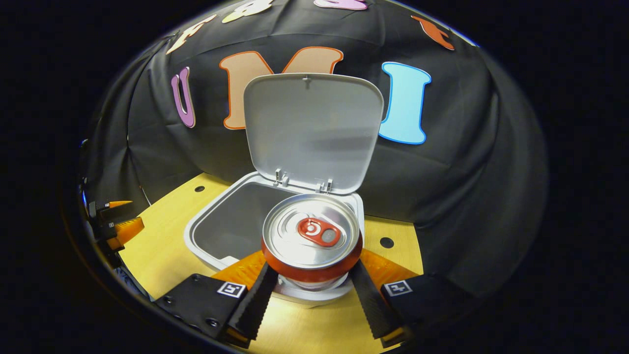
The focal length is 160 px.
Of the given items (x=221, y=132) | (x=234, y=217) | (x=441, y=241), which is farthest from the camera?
(x=441, y=241)

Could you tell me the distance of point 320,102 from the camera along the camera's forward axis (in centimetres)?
16.7

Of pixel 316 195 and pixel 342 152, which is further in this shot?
pixel 342 152

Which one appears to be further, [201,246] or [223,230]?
[223,230]

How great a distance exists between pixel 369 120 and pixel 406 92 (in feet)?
1.02

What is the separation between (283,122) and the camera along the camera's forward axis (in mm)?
197

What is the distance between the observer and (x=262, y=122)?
202mm

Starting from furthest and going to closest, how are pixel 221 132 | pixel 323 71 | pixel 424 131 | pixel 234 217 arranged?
1. pixel 221 132
2. pixel 424 131
3. pixel 323 71
4. pixel 234 217

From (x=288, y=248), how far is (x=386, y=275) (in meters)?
0.07

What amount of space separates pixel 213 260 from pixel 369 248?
44.5 cm

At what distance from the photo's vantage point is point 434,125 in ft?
1.09

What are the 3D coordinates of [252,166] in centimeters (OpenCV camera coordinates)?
(-22.0, -6.3, 53.1)

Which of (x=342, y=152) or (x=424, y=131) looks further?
(x=424, y=131)

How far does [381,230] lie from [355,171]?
0.40 m

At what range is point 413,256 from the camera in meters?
0.39

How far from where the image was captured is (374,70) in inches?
11.66

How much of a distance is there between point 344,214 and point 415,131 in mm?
420

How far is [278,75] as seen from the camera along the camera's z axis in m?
0.15

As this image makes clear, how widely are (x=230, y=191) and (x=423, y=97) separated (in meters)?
0.53

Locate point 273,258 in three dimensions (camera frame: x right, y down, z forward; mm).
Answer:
(-25, 54, 85)

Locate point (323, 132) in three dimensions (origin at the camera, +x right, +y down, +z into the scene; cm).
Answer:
(1.1, -7.3, 19.5)

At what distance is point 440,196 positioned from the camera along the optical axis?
0.43m

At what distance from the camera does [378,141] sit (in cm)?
40.0
